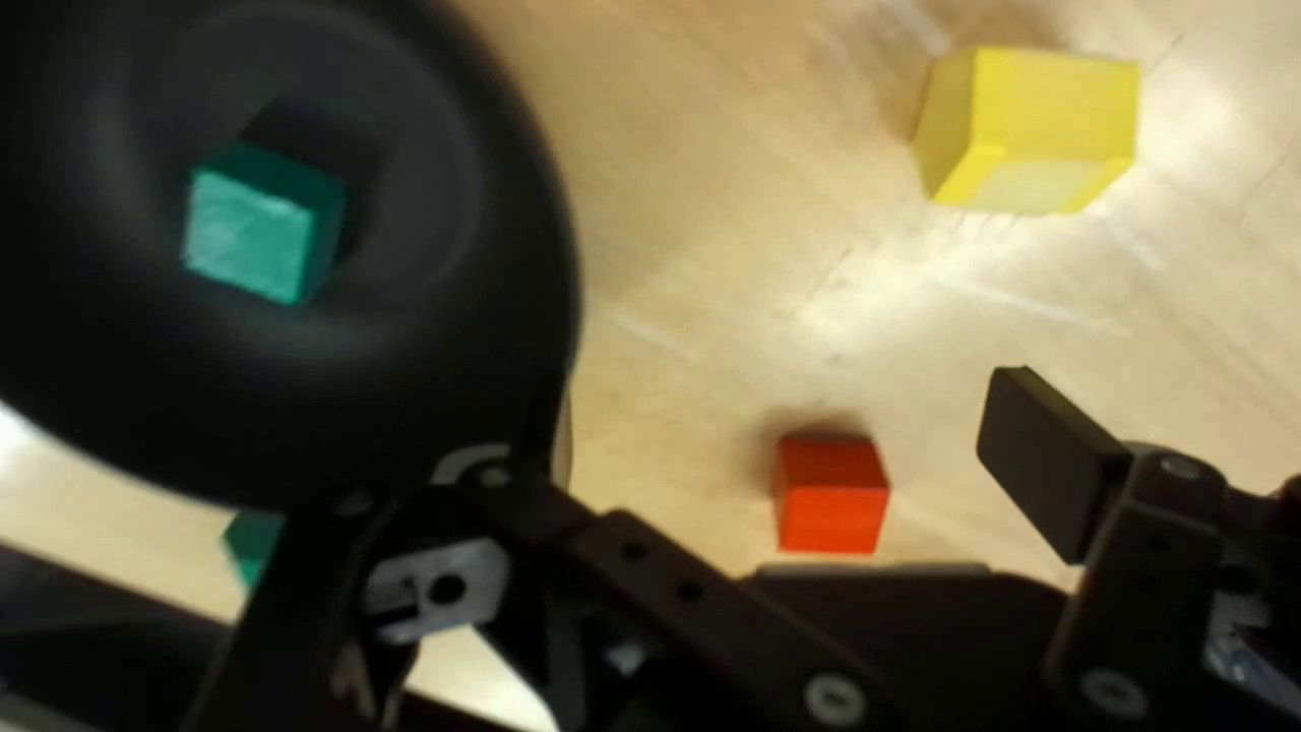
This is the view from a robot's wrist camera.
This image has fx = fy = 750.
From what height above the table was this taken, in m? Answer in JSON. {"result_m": 0.216}
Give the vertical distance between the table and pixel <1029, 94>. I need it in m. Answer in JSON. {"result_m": 0.032}
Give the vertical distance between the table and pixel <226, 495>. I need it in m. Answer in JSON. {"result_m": 0.067}
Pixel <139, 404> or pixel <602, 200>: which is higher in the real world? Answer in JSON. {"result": "pixel <139, 404>"}
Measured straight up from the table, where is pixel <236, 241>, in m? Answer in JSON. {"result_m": 0.033}
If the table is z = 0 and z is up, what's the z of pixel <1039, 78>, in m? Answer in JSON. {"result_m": 0.030}
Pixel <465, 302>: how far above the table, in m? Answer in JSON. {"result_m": 0.017}
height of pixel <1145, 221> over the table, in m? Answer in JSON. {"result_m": 0.000}
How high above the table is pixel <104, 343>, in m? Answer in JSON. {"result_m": 0.041}
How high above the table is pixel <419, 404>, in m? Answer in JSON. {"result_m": 0.036}
